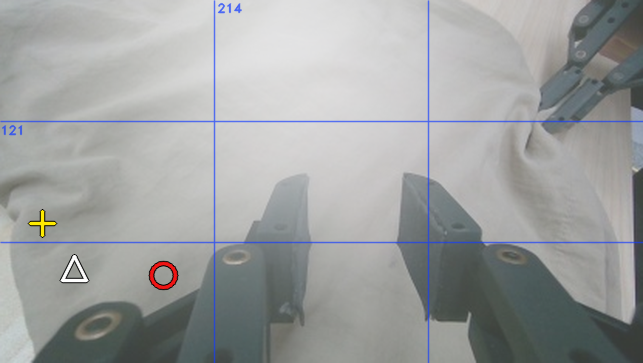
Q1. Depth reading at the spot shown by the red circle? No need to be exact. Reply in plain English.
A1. From the viewpoint of this photo, the spot shown by the red circle is 108 mm away.

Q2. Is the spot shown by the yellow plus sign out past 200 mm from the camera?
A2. no

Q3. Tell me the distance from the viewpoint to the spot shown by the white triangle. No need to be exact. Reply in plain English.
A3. From the lens, the spot shown by the white triangle is about 101 mm away.

